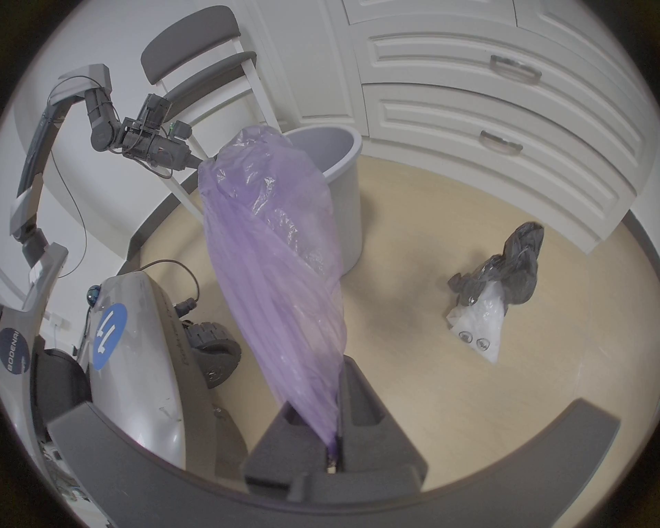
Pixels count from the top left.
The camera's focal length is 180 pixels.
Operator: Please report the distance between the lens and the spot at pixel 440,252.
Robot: Its depth is about 347 millimeters.
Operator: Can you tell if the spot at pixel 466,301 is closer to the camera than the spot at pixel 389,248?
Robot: yes
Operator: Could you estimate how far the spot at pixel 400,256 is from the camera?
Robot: Estimated at 367 millimeters.
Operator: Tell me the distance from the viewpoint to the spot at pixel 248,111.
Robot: Estimated at 916 millimeters.
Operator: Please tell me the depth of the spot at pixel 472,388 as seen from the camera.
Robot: Roughly 205 millimeters from the viewpoint.
